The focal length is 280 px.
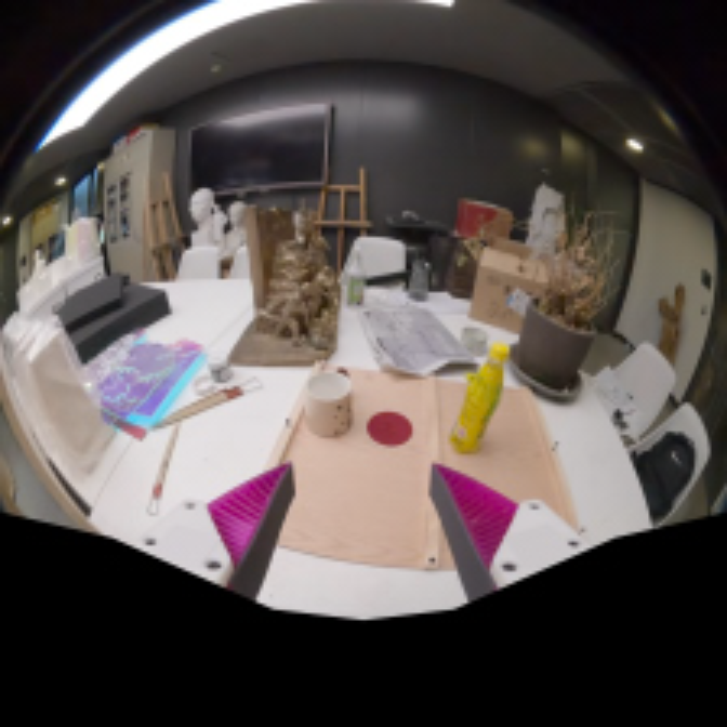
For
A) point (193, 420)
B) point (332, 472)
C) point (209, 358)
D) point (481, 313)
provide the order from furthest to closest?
1. point (481, 313)
2. point (209, 358)
3. point (193, 420)
4. point (332, 472)

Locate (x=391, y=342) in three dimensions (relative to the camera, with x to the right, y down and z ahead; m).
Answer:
(0.079, -0.059, 0.827)

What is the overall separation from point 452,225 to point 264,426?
2.491 m

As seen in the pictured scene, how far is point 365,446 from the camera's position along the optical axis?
0.518 metres

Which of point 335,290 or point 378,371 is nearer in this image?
point 378,371

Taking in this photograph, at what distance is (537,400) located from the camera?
0.644 m

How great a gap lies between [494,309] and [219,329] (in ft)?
3.224

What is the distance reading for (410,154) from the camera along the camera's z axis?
199.6 cm

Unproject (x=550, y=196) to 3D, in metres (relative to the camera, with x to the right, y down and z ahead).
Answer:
(1.539, -1.374, 1.638)

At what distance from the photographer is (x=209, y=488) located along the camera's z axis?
1.331 feet

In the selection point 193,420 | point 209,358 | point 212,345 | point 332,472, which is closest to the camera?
point 332,472

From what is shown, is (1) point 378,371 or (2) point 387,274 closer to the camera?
(1) point 378,371

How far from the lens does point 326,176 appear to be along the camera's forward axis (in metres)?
2.081

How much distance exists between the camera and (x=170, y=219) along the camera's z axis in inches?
87.53

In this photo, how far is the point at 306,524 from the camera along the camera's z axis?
38.0cm

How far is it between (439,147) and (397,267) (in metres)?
1.358

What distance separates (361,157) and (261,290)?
210.9cm

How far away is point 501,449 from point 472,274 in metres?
1.990

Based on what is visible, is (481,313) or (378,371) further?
(481,313)

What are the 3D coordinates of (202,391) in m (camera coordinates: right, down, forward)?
(-0.390, 0.069, 0.606)

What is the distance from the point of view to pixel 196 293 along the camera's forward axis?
114.4 cm

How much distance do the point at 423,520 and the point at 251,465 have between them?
312 mm

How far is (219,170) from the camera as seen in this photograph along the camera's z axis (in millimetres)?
2008
